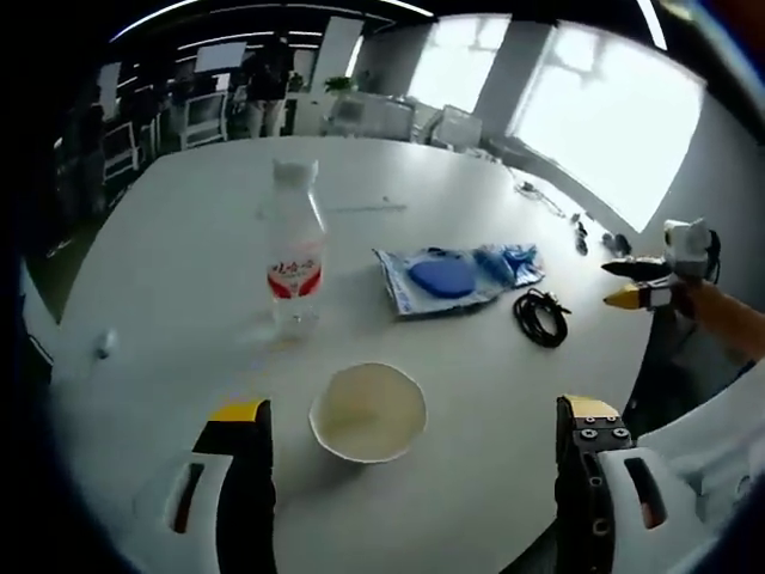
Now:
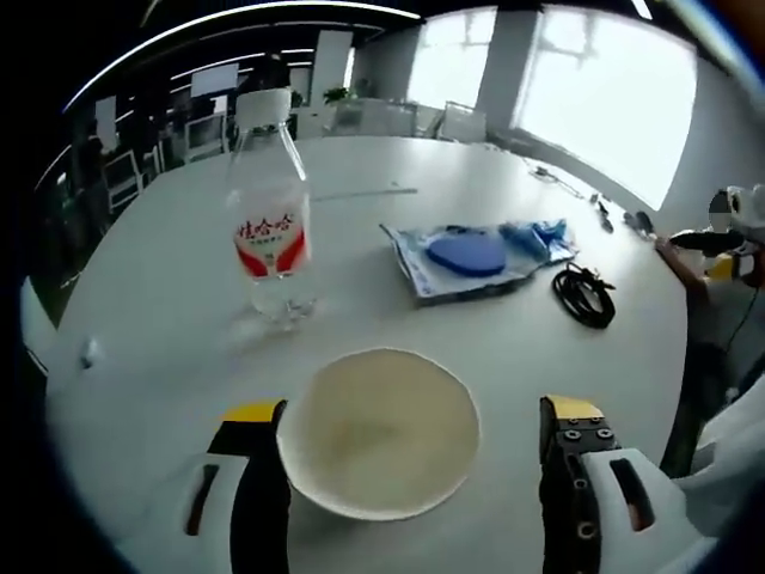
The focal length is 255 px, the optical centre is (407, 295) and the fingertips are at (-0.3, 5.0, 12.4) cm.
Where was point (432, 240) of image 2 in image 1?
[414, 262]
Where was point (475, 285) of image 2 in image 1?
[445, 306]
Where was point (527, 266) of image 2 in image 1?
[493, 290]
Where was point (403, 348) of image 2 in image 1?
[385, 362]
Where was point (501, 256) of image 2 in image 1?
[471, 281]
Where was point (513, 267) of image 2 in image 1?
[481, 290]
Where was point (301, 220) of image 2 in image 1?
[320, 261]
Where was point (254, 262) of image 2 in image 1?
[280, 288]
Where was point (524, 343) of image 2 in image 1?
[480, 357]
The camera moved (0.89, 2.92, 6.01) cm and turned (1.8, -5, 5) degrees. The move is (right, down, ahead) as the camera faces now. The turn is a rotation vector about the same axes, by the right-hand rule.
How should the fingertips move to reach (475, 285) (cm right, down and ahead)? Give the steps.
In image 1: (445, 306)
Lens distortion: small
Corrected for the turn = (445, 306) rotated by (-1.8, 5, -5) degrees = (469, 310)
Parallax in y = 310 - 285 = 25 px
Pixels from centre = 310 - 295 = 15 px
Depth = (focal length * move down - pixels from centre * move ahead) / parallax = (255 * 2.92 - 15 * 6.01) / 25 = (744.6 - 90.15) / 25 = 654.45 / 25 = 26.2 cm
Right of the camera ~ 7.2 cm
Down from the camera ~ -1.0 cm
Offset = (right, down, depth) - fingertips = (7.2, -1.0, 26.2) - (-0.3, 5.0, 12.4) = (7.5, -6.0, 13.8) cm
Between the fingers? no
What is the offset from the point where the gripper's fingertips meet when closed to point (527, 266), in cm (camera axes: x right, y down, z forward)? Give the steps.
In image 1: (493, 290)
Lens distortion: too large to triangulate
Depth ~ 29.7 cm
Right of the camera ~ 15.3 cm
Down from the camera ~ -3.7 cm
Offset = (right, down, depth) - fingertips = (15.3, -3.7, 29.7) - (-0.3, 5.0, 12.4) = (15.6, -8.7, 17.3) cm
Between the fingers? no
